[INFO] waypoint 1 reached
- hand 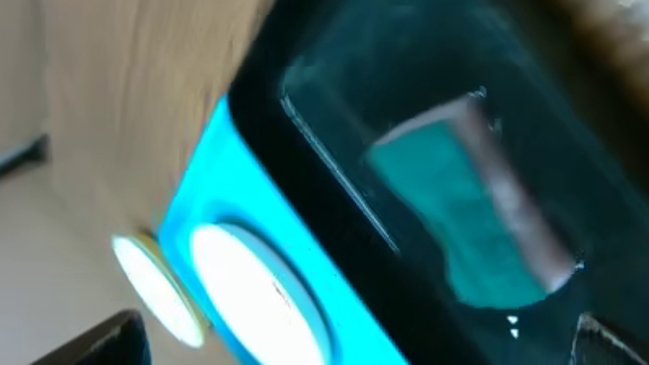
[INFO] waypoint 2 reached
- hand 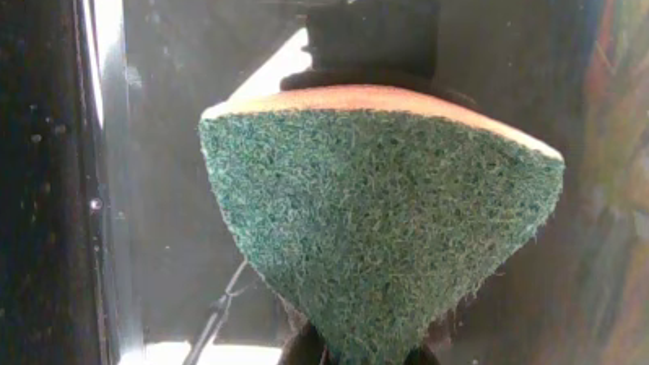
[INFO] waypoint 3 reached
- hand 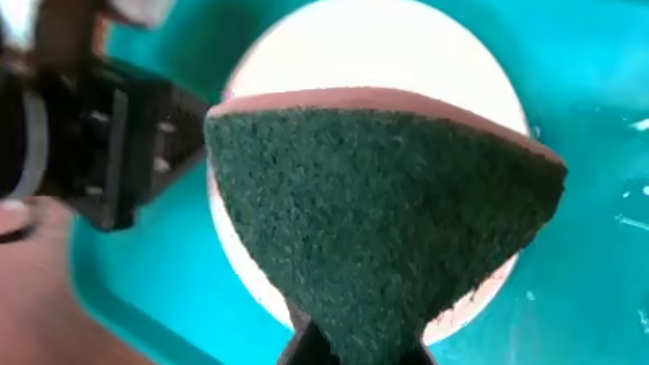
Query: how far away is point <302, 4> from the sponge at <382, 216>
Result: 0.260 m
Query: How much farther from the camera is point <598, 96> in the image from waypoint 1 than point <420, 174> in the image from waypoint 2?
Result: 0.101 m
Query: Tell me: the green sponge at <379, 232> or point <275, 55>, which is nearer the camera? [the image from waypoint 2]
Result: The green sponge at <379, 232>
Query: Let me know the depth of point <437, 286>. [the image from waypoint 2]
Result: 0.079 m
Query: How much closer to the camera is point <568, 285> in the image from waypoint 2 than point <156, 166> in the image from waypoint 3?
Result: 0.134 m
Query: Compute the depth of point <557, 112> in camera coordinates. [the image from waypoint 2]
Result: 0.119 m
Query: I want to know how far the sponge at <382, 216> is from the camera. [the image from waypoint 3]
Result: 0.077 m
